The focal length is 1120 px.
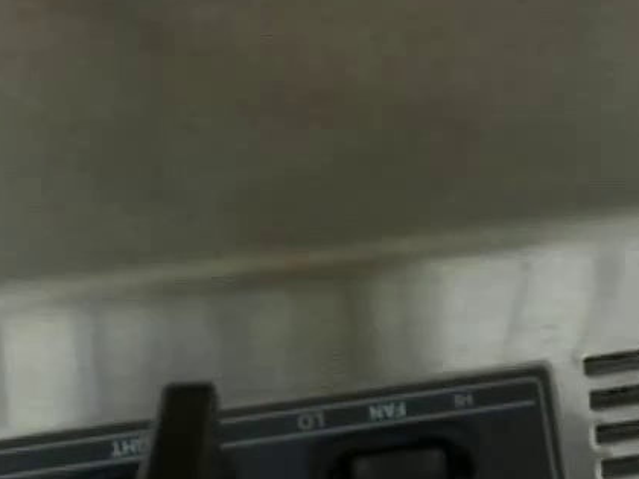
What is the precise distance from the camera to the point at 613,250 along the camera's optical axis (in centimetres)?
21.8

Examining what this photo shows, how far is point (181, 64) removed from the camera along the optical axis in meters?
0.156

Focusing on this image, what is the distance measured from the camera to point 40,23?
0.144 meters

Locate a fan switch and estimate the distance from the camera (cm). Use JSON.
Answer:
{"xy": [399, 476], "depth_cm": 20.1}

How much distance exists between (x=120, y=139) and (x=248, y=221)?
36 mm

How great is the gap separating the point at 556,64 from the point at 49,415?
10.9 centimetres

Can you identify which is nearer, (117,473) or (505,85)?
(505,85)

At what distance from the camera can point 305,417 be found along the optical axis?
208 mm

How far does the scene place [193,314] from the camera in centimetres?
20.9

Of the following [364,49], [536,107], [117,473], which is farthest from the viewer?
[117,473]

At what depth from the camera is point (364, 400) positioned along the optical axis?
0.209 metres

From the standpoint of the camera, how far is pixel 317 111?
17.1cm

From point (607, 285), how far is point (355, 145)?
0.216 feet

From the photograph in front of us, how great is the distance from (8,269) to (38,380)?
0.84 inches

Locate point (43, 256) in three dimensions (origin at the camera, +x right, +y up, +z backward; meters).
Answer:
(-0.049, -0.003, -0.199)

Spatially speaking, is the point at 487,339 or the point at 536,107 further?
the point at 487,339

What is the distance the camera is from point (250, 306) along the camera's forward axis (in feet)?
0.690

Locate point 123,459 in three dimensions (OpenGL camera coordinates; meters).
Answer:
(-0.036, -0.041, -0.204)
